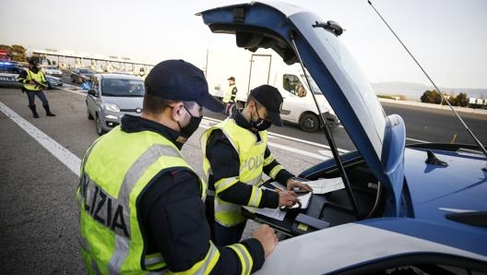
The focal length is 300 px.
[INFO] the paper document located at <267, 212> depth value (centimetres): 159
